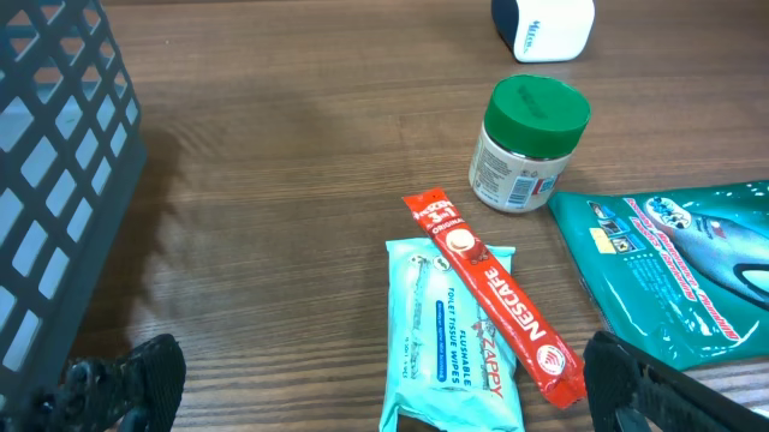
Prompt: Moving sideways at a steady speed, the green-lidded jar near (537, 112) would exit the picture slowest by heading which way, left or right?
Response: Left.

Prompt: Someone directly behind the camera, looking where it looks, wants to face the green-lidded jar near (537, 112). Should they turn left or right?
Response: Right.

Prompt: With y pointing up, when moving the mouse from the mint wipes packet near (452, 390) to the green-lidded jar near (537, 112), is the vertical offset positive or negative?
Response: Positive.

